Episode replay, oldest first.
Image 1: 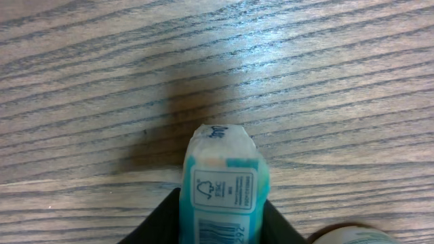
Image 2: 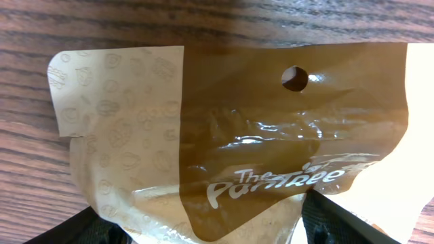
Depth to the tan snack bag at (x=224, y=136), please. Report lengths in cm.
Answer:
7.4 centimeters
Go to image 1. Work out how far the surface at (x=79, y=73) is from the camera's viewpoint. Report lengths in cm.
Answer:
10.5 centimeters
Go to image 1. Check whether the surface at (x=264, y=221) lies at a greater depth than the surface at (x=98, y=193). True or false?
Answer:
False
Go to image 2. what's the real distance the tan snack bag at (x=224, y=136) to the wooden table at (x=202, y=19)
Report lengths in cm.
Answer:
3.7 centimeters
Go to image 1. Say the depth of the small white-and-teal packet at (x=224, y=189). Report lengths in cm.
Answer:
6.3 centimeters
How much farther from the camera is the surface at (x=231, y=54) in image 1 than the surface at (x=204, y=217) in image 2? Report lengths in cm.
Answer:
2.9 centimeters
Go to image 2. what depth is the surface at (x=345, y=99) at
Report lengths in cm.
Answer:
7.4 centimeters
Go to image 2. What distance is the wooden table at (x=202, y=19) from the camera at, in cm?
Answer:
6.6 centimeters
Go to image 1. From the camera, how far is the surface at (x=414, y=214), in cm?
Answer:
12.7 centimeters
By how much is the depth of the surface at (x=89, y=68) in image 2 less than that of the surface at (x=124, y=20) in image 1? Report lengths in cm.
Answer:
3.3 centimeters
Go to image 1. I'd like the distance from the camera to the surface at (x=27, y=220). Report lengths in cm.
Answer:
11.6 centimeters
